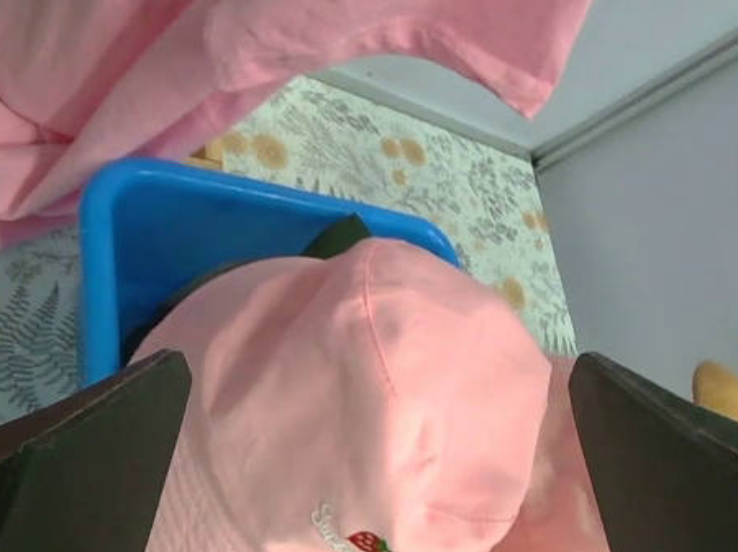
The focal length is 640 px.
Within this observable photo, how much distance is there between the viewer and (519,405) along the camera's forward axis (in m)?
0.32

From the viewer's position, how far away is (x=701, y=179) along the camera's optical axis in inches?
32.71

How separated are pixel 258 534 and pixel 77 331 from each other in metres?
0.26

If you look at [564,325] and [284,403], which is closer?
[284,403]

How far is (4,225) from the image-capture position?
0.44 meters

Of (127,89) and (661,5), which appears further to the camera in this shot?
(661,5)

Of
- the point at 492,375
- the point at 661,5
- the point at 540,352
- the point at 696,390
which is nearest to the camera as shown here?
the point at 492,375

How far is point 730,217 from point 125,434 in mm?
855

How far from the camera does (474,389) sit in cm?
30.5

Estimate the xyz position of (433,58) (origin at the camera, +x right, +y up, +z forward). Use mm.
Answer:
(33, 112, 327)

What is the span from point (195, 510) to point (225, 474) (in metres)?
0.02

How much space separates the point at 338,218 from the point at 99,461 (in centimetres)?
38.3

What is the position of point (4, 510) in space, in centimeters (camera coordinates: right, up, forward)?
(-4.6, -2.9, 8.1)

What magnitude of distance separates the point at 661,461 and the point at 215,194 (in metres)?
0.37

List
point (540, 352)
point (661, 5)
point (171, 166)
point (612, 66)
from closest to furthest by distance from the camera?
1. point (540, 352)
2. point (171, 166)
3. point (661, 5)
4. point (612, 66)

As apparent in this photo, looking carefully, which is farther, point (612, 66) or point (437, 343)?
point (612, 66)

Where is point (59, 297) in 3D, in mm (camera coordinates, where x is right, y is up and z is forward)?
(-220, -15, 460)

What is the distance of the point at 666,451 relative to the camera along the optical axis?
0.10 meters

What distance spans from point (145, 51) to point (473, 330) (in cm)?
23.4

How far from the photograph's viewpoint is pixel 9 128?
0.42 meters

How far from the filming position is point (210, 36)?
28.6 centimetres

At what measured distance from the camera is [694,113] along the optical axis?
847mm

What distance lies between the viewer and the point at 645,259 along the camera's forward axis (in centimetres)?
87.8
